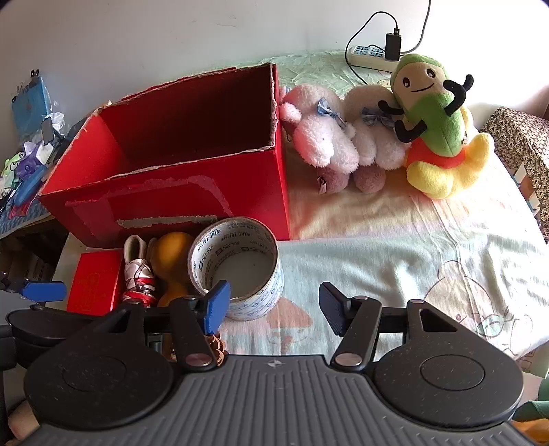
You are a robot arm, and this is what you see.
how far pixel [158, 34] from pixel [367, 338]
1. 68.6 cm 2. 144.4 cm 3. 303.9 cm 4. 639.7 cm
1
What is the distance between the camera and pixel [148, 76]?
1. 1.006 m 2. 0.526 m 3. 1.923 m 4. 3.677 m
2
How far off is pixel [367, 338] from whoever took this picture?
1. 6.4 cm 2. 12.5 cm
1
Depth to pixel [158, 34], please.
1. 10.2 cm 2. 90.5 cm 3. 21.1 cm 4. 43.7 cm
4
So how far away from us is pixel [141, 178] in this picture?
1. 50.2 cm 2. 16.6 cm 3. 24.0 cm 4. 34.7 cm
2
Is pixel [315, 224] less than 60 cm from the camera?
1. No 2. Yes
2
